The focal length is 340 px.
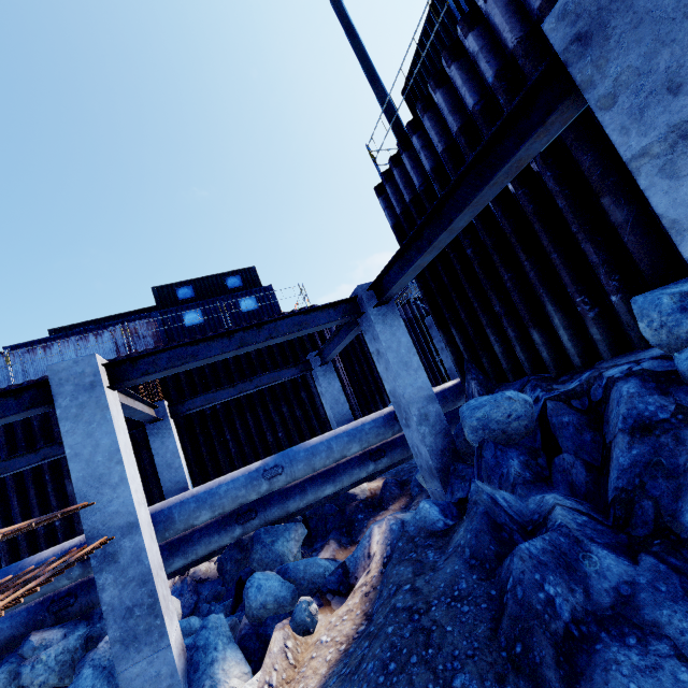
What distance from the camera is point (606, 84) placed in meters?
2.34

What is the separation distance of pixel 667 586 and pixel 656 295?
3.06 metres

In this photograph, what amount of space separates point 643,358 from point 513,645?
3.53 meters

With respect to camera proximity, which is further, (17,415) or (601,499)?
(17,415)

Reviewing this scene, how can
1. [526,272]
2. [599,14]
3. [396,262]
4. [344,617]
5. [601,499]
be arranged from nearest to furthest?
[599,14], [601,499], [344,617], [396,262], [526,272]

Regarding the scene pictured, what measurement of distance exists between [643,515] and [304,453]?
570 centimetres

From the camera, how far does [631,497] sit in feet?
9.95

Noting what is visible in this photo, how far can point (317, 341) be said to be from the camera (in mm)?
16375

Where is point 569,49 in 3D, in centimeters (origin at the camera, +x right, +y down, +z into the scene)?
(162, -212, 247)

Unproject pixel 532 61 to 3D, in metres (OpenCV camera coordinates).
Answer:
(2.74, -4.10, 5.00)

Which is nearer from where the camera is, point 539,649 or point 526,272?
point 539,649

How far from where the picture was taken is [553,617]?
2.37 meters

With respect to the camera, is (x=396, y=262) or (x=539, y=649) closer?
(x=539, y=649)

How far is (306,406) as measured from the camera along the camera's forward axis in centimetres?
1534

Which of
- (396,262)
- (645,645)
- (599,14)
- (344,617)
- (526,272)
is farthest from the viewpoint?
(526,272)

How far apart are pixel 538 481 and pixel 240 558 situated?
638 centimetres

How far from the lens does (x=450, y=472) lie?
19.5 ft

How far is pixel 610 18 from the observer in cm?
223

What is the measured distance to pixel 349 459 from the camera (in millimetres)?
8258

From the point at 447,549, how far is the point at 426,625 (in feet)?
3.53

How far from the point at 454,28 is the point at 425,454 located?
29.9 ft

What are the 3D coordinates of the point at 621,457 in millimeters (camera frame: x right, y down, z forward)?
(2635, 1075, 3262)

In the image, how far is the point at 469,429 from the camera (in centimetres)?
521
